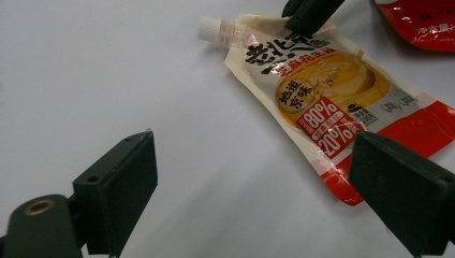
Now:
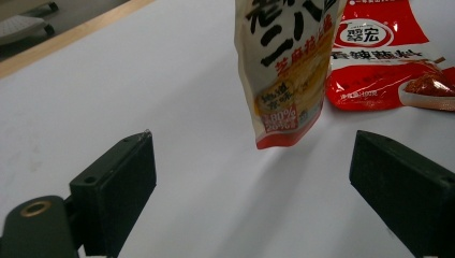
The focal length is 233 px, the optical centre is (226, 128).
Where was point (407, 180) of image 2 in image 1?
on the gripper
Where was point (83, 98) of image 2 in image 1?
[64, 32]
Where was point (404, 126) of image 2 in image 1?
out of view
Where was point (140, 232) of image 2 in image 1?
hidden
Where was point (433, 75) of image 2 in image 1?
out of view
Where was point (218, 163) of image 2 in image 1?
[227, 118]
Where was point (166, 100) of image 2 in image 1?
[166, 36]
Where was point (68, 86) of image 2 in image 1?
[49, 19]
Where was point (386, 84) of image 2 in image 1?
out of view
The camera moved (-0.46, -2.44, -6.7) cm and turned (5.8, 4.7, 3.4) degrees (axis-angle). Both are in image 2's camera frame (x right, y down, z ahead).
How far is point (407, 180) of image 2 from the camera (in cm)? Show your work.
Same point in image 1: it moves with the camera, so can't triangulate
Depth ≈ 5.8 cm
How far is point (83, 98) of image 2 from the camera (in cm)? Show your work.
Same point in image 1: (64, 32)
Lens distortion: small
With the camera's turn undone = (64, 32) rotated by (-5.8, -4.7, -3.4) degrees = (35, 64)
Disparity in x = 35 − 83 = -48 px
Pixels from centre = 35 − 226 = -191 px
Depth = (focal length × move right − pixels from centre × move ahead) / disparity = (233 × (-0.46) − (-191) × (-6.7)) / (-48) = (-107.18 − 1279.7) / (-48) = -1386.88 / (-48) = 28.9 cm
